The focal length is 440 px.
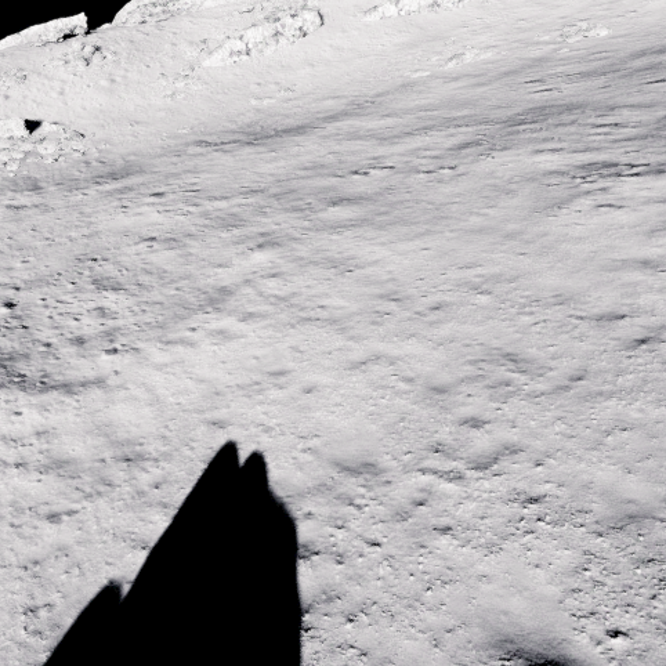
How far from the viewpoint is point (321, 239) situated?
16.9 metres

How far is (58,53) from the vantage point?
1756 inches

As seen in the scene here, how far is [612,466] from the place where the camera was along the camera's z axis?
24.7ft

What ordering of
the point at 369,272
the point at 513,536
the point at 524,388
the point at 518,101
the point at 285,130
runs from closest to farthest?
the point at 513,536, the point at 524,388, the point at 369,272, the point at 518,101, the point at 285,130

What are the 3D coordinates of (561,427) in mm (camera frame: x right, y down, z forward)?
(4244, 1810, 8392)

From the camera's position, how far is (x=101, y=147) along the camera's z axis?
33934 mm

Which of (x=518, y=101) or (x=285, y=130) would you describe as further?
(x=285, y=130)

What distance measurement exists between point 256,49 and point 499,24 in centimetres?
2132

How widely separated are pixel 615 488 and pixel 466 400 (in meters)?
3.08

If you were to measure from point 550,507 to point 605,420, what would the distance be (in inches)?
84.7

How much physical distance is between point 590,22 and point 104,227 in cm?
3828

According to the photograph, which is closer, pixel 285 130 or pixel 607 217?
pixel 607 217

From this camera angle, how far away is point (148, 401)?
1185cm

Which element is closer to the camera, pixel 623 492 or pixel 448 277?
pixel 623 492

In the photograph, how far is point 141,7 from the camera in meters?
53.3

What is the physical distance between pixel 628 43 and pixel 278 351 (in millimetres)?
34792

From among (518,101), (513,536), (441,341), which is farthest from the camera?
(518,101)

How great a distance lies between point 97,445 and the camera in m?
10.9

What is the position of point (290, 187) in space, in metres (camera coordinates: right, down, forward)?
(-2.04, -6.74, 21.40)

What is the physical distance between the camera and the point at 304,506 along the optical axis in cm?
842

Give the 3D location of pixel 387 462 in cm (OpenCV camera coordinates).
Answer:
(108, 263, 877)

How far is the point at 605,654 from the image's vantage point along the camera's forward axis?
18.2ft

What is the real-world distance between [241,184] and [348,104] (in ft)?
51.1
